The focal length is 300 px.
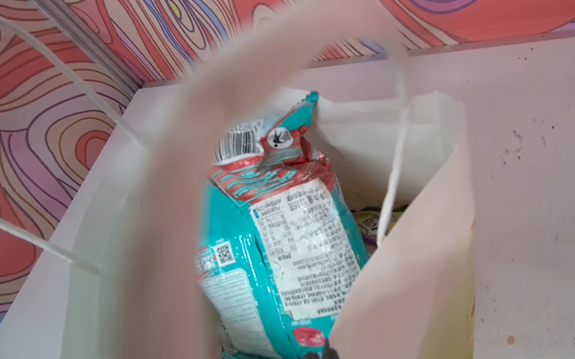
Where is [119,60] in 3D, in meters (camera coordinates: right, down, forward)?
(-0.410, -0.272, 0.810)

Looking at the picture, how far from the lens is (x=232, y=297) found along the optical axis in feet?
0.625

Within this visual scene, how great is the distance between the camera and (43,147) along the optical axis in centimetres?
70.3

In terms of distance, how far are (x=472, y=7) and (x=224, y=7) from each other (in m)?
0.425

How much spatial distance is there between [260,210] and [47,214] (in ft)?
2.431

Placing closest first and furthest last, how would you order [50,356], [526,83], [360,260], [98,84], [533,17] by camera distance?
[360,260], [526,83], [533,17], [50,356], [98,84]

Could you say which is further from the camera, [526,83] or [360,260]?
[526,83]

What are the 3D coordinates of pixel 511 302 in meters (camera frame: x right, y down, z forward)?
(0.227, 0.116, 0.274)

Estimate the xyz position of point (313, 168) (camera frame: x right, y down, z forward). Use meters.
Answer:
(0.014, -0.005, 0.159)

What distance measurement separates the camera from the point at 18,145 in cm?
66.9

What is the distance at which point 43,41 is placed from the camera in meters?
0.700

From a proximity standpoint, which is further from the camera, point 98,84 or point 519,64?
point 98,84

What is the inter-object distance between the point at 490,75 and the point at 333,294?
42.4 cm

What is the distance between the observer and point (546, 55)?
0.392 metres

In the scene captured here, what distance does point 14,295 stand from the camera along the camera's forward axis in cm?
65.8

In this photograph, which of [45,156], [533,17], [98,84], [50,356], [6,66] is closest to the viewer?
[533,17]

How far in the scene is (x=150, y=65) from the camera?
792 mm

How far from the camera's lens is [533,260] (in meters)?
0.283

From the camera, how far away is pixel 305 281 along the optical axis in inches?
6.32

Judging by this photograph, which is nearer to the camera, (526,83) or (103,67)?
(526,83)

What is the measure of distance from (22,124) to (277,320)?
2.452ft

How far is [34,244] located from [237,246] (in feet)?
2.362

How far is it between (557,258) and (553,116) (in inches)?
6.92
